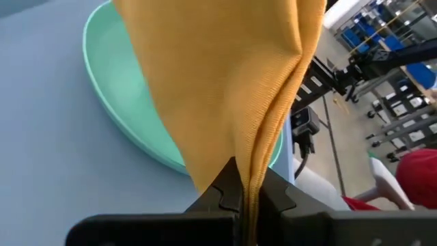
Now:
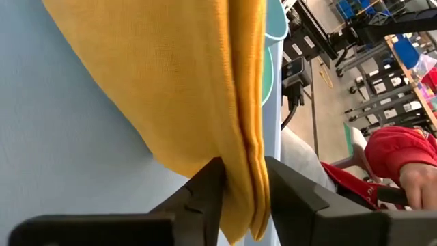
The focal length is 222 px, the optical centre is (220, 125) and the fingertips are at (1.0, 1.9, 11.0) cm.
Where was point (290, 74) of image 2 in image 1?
[299, 123]
